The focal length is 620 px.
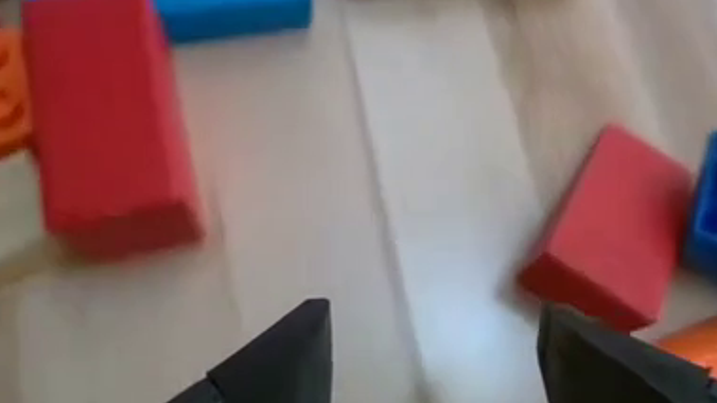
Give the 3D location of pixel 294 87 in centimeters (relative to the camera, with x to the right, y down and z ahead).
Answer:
(-1.9, -3.3, 18.1)

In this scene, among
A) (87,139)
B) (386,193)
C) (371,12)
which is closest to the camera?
(87,139)

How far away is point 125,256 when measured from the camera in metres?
0.156

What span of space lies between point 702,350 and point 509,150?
7.2 centimetres

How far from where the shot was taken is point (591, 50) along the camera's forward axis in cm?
19.2

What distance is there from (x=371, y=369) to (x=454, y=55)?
3.82 inches

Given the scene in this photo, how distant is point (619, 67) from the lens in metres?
0.190

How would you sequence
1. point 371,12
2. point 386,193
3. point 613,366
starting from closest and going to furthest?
point 613,366, point 386,193, point 371,12

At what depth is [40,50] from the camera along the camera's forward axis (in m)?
0.147

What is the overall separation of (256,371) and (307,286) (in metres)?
0.082

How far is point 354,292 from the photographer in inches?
6.28

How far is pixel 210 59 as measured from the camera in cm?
18.2

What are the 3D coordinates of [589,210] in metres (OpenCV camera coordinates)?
(0.058, 0.002, 0.152)

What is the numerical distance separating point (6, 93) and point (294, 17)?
0.078 metres

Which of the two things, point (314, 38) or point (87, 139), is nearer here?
point (87, 139)

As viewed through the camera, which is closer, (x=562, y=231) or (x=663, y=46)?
(x=562, y=231)

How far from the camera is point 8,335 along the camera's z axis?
0.495ft

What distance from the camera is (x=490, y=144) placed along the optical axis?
6.99 inches

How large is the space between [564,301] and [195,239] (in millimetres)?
95

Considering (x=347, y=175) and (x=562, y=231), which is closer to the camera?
(x=562, y=231)

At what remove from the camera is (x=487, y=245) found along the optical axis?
166 mm

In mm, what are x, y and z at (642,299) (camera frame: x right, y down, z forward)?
(66, 23, 139)

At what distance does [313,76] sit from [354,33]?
0.066 feet
